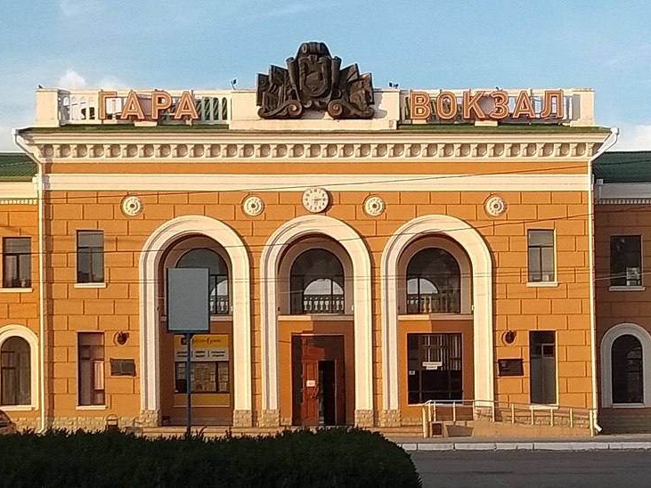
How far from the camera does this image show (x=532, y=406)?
106 ft

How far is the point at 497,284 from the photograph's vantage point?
1284 inches

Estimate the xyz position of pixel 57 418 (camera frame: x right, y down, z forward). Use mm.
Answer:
(-7125, 4651, 31831)

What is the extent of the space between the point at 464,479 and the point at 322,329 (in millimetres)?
14385

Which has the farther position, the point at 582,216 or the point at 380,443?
the point at 582,216

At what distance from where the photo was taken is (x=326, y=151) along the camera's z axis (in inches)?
1270

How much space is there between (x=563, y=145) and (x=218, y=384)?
11.7 meters

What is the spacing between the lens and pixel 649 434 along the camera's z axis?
33433 millimetres

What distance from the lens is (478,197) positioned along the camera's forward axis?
32.6 metres

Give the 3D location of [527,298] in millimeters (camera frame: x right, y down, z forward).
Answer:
(5494, 1489, 32629)

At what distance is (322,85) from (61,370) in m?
10.3

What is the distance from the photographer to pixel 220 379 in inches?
1349

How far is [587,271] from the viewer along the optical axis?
1286 inches

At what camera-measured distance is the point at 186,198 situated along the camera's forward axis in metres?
32.3

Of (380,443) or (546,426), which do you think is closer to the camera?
(380,443)

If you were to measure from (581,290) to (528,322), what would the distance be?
1.71m

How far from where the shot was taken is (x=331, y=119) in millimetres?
32252

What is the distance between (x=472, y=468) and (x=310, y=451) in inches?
403

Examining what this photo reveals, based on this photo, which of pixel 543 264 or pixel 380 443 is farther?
pixel 543 264

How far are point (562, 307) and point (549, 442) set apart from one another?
4.99 meters

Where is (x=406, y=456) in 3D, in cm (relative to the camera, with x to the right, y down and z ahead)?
(88, 231, 1306)
